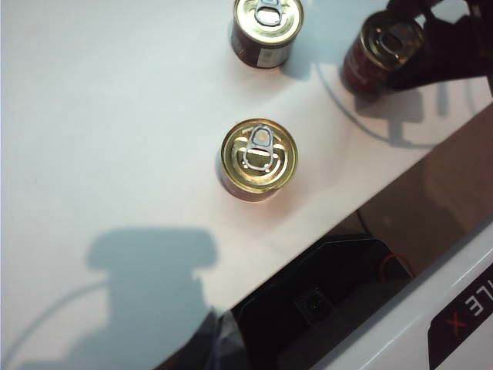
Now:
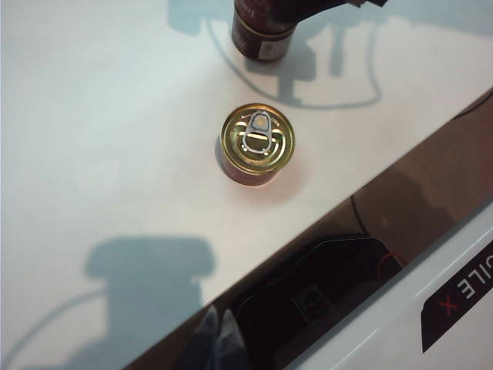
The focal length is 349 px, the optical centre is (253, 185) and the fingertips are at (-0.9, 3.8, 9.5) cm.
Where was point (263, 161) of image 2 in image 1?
[264, 178]
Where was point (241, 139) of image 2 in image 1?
[242, 155]
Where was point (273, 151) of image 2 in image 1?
[274, 167]
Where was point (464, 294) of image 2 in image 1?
[472, 312]
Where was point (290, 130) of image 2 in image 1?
[293, 145]
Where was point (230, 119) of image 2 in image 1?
[230, 134]
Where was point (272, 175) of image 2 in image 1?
[273, 192]
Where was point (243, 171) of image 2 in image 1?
[244, 189]
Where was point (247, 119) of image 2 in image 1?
[247, 134]
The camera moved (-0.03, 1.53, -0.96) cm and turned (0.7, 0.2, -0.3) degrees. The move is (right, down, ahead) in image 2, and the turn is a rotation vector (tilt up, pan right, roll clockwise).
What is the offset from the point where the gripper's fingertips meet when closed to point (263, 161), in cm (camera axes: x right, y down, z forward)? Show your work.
Match in image 1: (264, 178)
Lens distortion: small
With the camera's turn undone = (264, 178) rotated by (-0.7, -0.2, 0.3) degrees = (263, 182)
Shift in y = 182 - 161 = 21 px
Pixels from centre = 182 - 185 = -3 px
Depth = (focal length * move down - pixels from centre * move ahead) / shift = (349 * 1.53 - (-3) * (-0.96)) / 21 = (533.97 - 2.88) / 21 = 531.09 / 21 = 25.3 cm
Right of the camera = (x - centre x) * depth / focal length = (263 - 253) * 25.3 / 349 = 0.7 cm
Down from the camera = (y - centre y) * depth / focal length = (161 - 185) * 25.3 / 349 = -1.7 cm
Offset = (right, down, depth) - fingertips = (0.7, -1.7, 25.3) - (-0.9, 3.8, 9.5) = (1.6, -5.5, 15.8) cm
If I closed now, would that point be between the fingertips? no
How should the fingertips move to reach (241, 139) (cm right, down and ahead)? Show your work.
Match in image 1: (242, 155)
Lens distortion: small
With the camera's turn undone = (242, 155) rotated by (-0.7, -0.2, 0.3) degrees = (241, 159)
Shift in y = 159 - 139 = 20 px
Pixels from centre = 159 - 185 = -26 px
Depth = (focal length * move down - pixels from centre * move ahead) / shift = (349 * 1.53 - (-26) * (-0.96)) / 20 = (533.97 - 24.96) / 20 = 509.01 / 20 = 25.5 cm
Right of the camera = (x - centre x) * depth / focal length = (241 - 253) * 25.5 / 349 = -0.9 cm
Down from the camera = (y - centre y) * depth / focal length = (139 - 185) * 25.5 / 349 = -3.4 cm
Offset = (right, down, depth) - fingertips = (-0.9, -3.4, 25.5) - (-0.9, 3.8, 9.5) = (0.0, -7.2, 16.0) cm
If I closed now, would that point be between the fingertips? no
